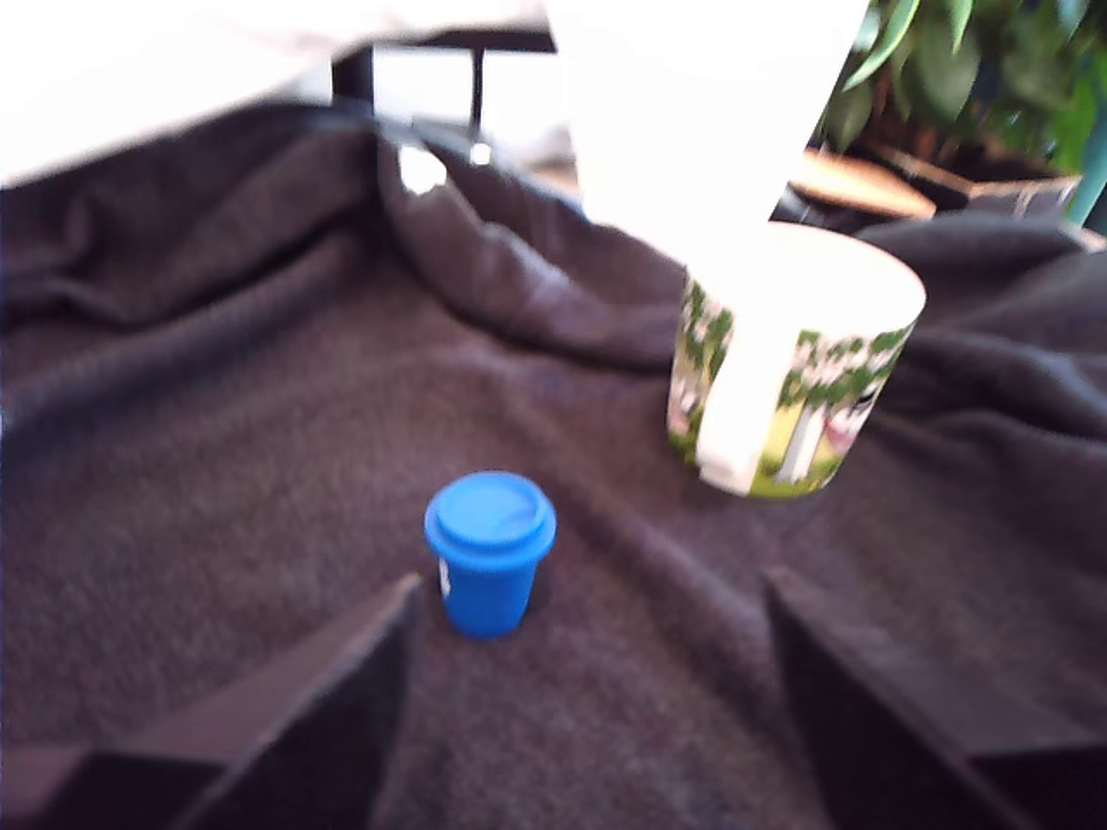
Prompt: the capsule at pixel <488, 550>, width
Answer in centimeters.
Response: Something like 3.1 centimeters.

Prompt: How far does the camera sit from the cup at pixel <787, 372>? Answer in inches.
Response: Around 10.1 inches.

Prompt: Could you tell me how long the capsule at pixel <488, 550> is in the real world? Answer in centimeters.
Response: I'd say 4.5 centimeters.

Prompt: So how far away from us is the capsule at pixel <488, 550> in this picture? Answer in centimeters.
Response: Somewhere near 20.0 centimeters.

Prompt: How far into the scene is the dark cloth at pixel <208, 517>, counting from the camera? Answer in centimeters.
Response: 25.0 centimeters from the camera.

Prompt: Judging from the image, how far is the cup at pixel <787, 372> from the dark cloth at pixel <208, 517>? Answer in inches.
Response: Just about 7.5 inches.

